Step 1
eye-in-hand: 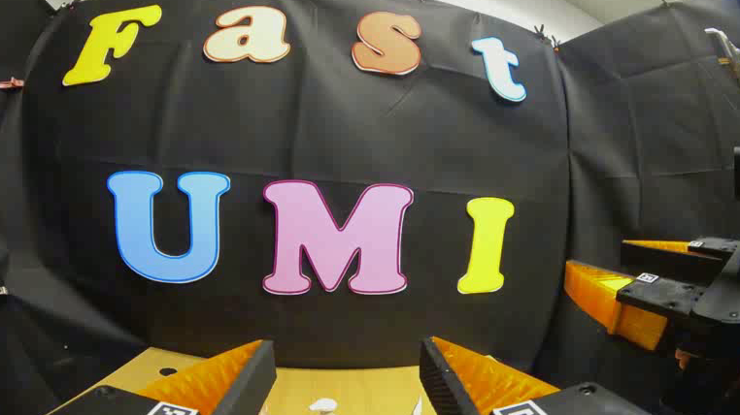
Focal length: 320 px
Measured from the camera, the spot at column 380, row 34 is 79.6 cm away.
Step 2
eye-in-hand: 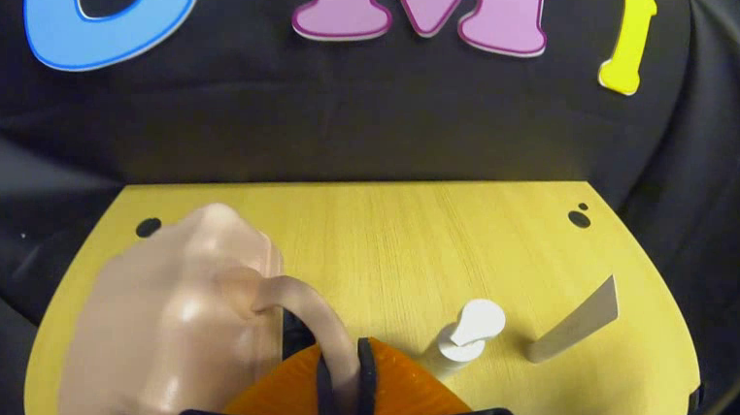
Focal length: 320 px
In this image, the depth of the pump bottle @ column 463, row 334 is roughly 19.1 cm.
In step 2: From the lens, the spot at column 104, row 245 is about 42.8 cm away.
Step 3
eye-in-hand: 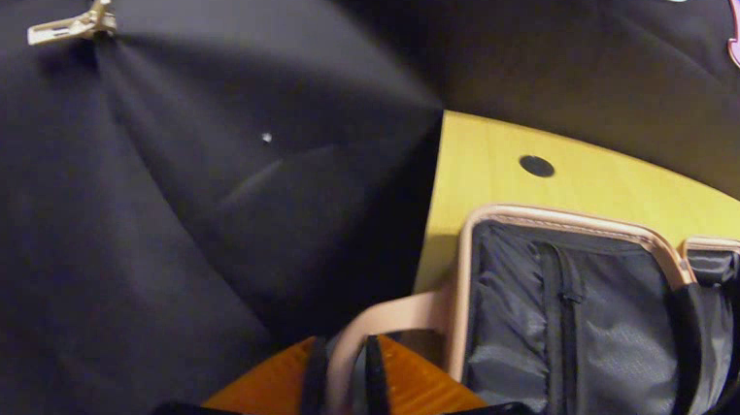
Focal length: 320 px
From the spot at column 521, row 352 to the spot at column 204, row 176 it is 39.9 cm.
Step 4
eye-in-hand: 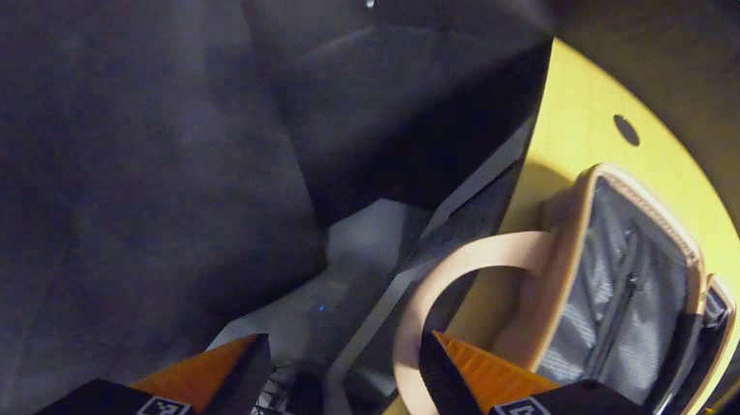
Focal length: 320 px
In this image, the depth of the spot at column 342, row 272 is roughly 104.3 cm.
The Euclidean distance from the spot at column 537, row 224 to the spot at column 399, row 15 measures 35.4 cm.
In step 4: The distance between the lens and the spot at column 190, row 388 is 7.8 cm.
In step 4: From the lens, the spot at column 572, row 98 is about 31.8 cm away.
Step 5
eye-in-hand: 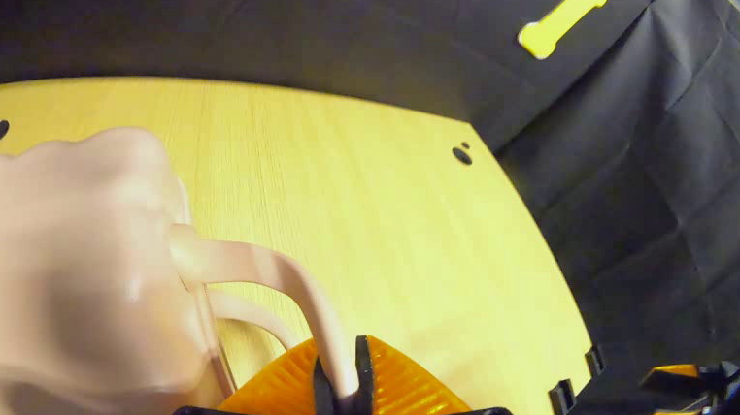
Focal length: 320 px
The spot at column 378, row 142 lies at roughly 55.4 cm from the camera.
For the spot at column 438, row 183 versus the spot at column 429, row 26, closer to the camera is the spot at column 429, row 26.
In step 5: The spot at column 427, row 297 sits 41.5 cm from the camera.
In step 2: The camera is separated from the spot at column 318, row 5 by 28.7 cm.
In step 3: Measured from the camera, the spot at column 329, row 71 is 38.7 cm away.
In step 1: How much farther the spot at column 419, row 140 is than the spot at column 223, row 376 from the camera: 71.3 cm.
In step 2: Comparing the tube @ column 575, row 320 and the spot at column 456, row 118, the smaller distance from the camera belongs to the tube @ column 575, row 320.
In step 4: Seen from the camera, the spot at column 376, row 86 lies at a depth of 48.4 cm.
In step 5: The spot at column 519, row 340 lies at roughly 44.1 cm from the camera.
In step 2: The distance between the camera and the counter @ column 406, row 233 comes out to 50.7 cm.
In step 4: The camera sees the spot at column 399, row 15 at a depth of 36.2 cm.
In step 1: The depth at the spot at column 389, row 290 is 78.9 cm.
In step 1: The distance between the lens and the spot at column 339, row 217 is 76.4 cm.
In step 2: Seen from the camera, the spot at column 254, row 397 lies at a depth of 8.2 cm.
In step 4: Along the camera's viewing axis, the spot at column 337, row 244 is 105.7 cm out.
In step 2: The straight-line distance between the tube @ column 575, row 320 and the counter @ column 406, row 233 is 30.6 cm.
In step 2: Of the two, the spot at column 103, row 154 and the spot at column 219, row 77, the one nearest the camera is the spot at column 219, row 77.
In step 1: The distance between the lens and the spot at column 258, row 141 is 72.5 cm.
